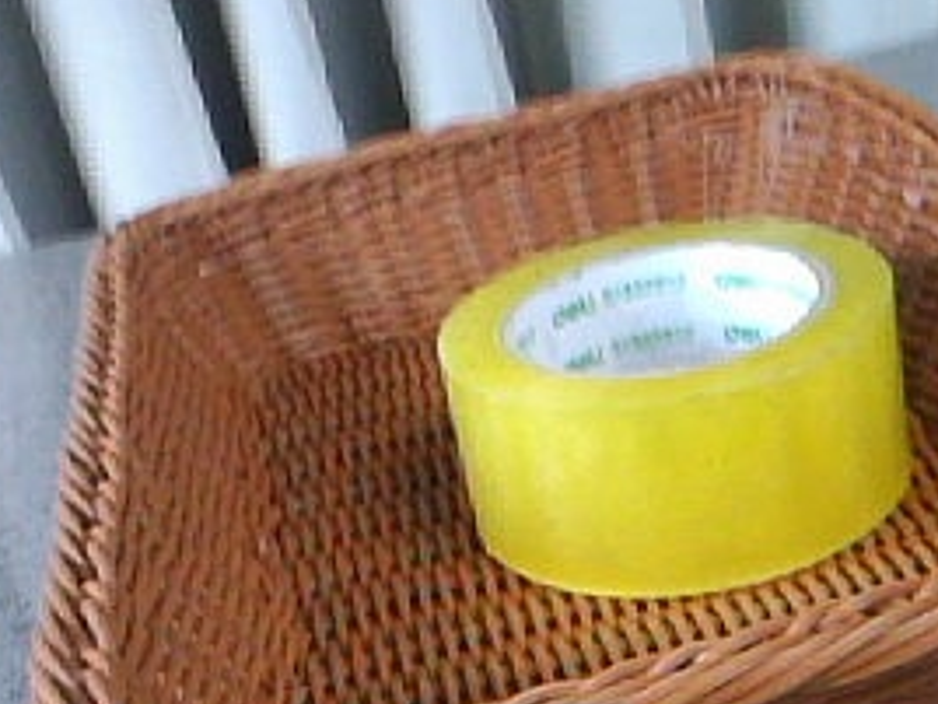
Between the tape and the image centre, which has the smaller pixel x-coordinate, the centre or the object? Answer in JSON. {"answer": "the centre"}
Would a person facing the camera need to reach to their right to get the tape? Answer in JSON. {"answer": "no"}
